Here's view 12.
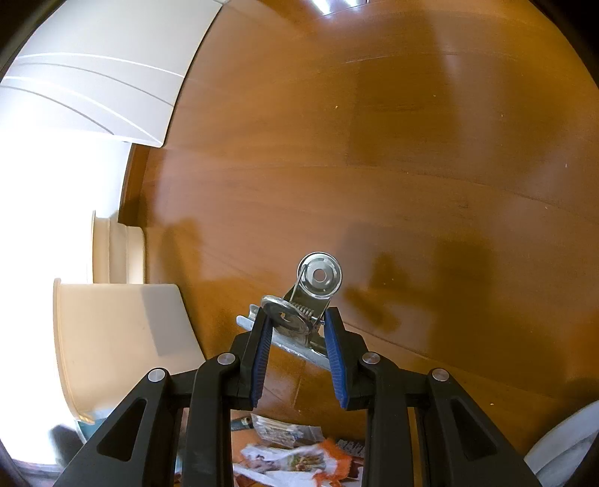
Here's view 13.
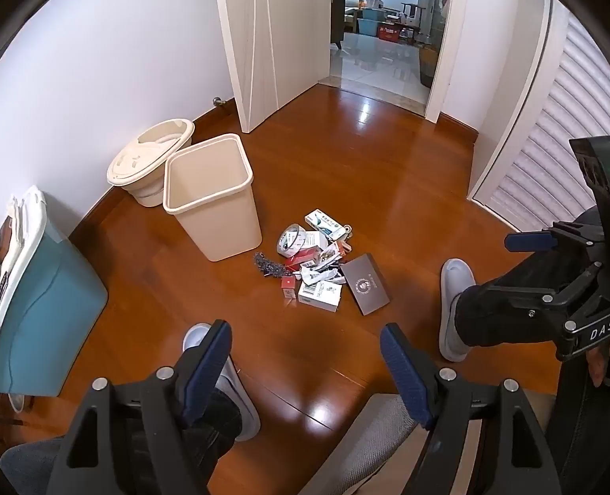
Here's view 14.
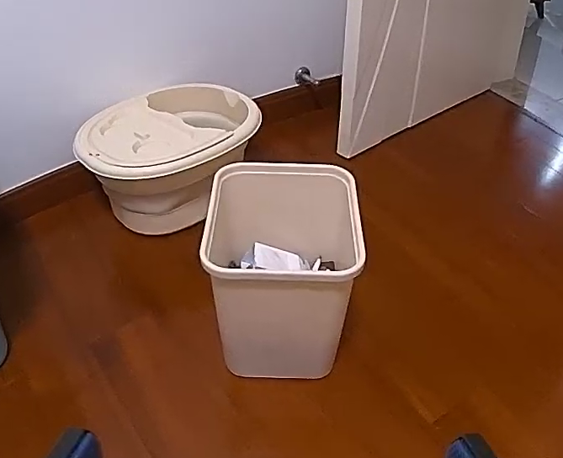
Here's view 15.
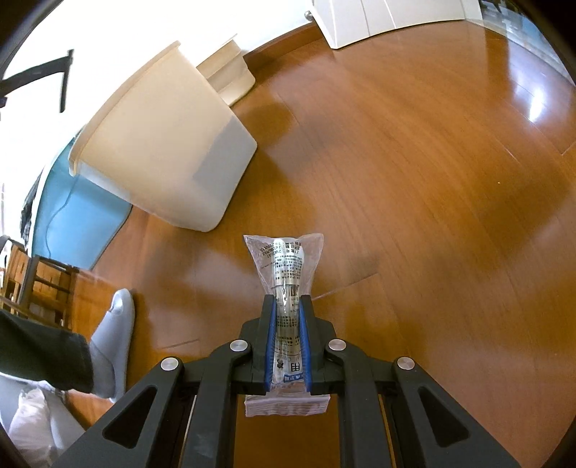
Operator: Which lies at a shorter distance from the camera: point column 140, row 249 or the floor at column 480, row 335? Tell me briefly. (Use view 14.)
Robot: The closer one is the floor at column 480, row 335.
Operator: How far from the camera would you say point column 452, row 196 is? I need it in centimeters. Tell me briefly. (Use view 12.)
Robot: The camera is 13.2cm from point column 452, row 196.
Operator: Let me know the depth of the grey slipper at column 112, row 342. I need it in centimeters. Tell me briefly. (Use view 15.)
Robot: Its depth is about 35.1cm.
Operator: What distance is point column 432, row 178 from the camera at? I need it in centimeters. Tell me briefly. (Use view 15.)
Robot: It's 21.1cm away.
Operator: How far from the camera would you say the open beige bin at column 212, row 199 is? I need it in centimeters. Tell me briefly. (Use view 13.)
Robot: The camera is 50.0cm from the open beige bin at column 212, row 199.
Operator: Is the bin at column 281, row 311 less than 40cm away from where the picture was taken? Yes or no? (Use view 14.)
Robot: No
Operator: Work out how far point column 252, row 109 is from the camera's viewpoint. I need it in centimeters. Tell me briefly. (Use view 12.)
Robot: It's about 27.5cm away.
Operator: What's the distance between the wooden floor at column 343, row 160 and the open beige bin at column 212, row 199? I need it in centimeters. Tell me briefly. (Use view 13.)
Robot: Somewhere around 69.0cm.
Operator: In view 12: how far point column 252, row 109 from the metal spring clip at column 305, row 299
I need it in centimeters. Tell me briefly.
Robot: Roughly 28.4cm in a straight line.
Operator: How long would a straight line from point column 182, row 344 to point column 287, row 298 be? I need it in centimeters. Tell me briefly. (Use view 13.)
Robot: About 35.0cm, straight-line.
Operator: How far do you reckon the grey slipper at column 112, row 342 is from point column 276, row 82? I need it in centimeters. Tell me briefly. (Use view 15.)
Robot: My estimate is 78.0cm.
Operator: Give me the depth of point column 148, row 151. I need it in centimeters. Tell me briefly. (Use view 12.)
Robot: Close to 69.1cm.
